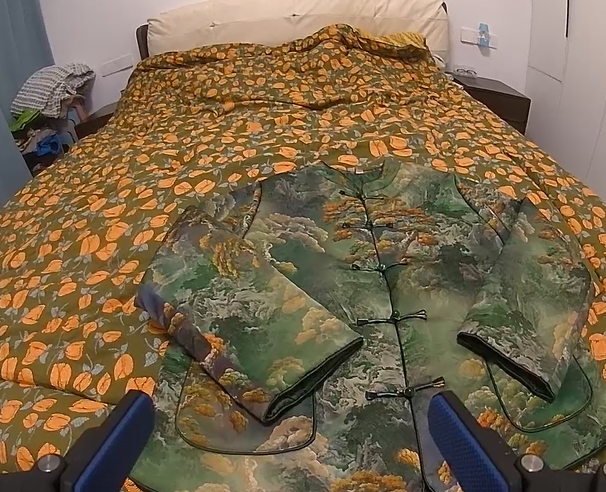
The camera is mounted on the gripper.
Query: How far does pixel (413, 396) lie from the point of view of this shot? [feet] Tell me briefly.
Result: Somewhere near 1.0 feet.
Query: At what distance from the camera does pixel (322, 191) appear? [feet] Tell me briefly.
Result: The camera is 2.0 feet from pixel (322, 191).
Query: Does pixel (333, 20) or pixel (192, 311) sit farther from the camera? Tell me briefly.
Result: I'd go with pixel (333, 20).
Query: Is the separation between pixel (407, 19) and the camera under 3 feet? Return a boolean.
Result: False
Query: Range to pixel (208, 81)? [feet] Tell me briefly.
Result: I'd say 4.4 feet.
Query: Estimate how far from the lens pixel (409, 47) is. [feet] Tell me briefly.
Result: Roughly 4.3 feet from the viewpoint.
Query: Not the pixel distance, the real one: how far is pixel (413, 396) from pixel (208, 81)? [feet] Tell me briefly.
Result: Close to 4.8 feet.
